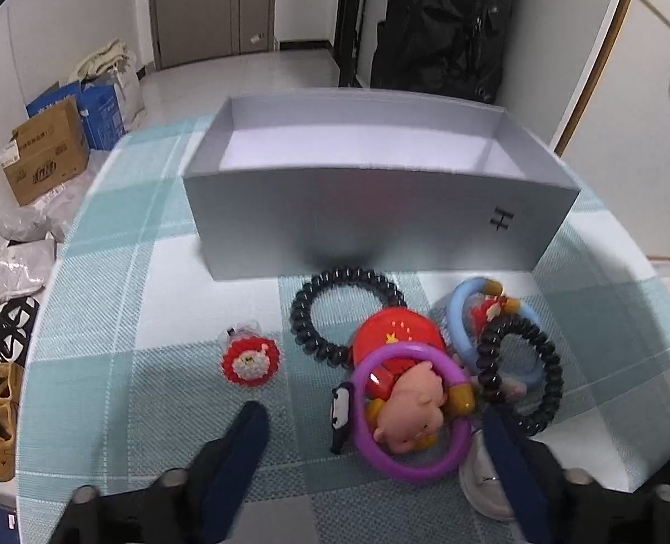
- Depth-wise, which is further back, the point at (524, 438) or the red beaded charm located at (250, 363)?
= red beaded charm located at (250, 363)
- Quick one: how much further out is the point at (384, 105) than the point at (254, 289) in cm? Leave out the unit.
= 3.3
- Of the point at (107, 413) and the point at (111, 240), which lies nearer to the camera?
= point at (107, 413)
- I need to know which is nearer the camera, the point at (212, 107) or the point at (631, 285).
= point at (631, 285)
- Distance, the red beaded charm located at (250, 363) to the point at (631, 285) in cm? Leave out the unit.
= 25.2
